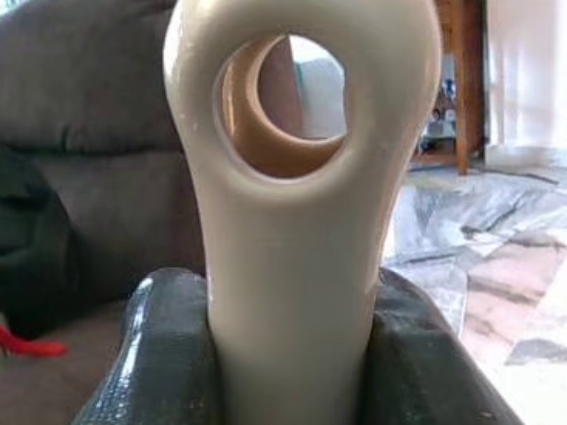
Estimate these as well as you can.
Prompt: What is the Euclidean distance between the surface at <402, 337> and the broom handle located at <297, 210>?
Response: About 2.3 cm

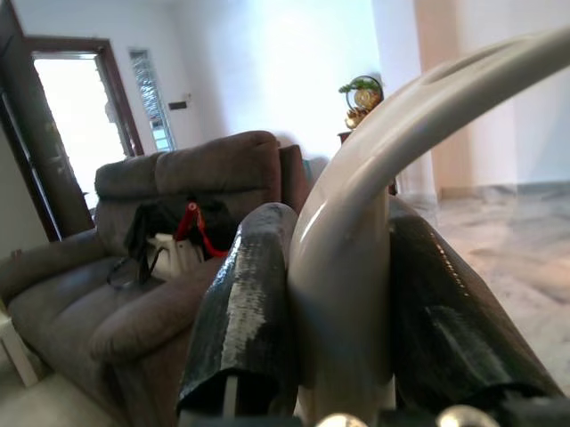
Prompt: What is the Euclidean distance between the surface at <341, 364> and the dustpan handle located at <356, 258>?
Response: About 2.1 cm

